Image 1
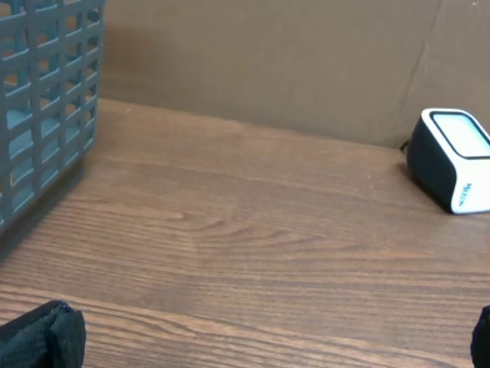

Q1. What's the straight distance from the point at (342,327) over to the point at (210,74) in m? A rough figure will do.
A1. approx 0.43 m

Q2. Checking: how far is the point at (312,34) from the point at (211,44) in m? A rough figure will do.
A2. Around 0.14 m.

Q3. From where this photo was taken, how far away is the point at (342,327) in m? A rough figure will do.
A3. About 0.31 m from the camera.

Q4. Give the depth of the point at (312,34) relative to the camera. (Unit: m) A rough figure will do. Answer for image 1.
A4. Roughly 0.56 m from the viewpoint.

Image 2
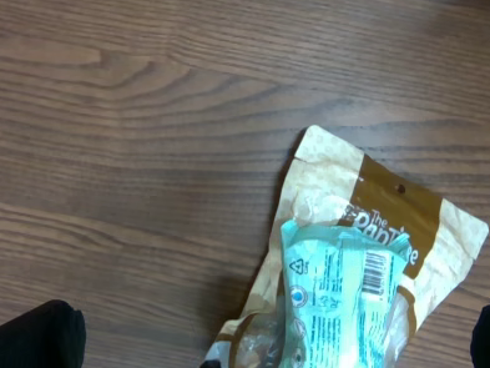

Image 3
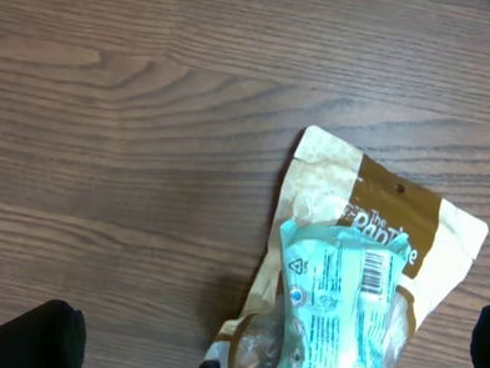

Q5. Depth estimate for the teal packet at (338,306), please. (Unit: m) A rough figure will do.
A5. About 0.24 m from the camera.

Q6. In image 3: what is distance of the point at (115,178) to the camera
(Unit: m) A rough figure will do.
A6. The depth is 0.30 m.

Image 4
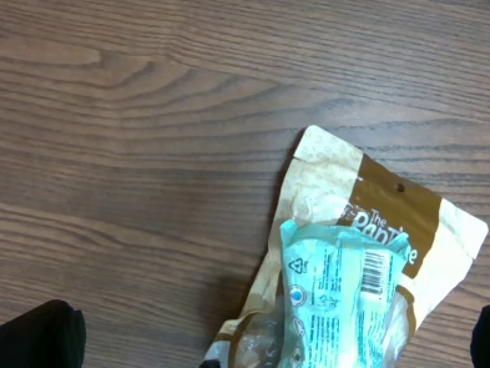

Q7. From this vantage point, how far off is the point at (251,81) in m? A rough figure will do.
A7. Roughly 0.30 m.

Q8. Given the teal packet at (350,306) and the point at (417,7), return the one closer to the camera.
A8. The teal packet at (350,306), it seems.

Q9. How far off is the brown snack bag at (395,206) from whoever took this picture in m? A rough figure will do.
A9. The camera is 0.26 m from the brown snack bag at (395,206).

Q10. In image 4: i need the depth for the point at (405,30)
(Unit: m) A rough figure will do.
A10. 0.29 m or so.

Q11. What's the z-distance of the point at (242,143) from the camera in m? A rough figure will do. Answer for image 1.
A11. 0.56 m from the camera.

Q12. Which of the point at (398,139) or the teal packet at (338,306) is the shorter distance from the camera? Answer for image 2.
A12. The teal packet at (338,306) is closer.

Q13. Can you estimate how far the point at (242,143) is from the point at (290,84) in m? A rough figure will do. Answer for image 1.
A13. The distance is about 0.12 m.

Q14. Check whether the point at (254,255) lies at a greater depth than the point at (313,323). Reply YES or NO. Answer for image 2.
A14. YES

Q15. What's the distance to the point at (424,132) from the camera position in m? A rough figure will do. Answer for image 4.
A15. Looks like 0.29 m.

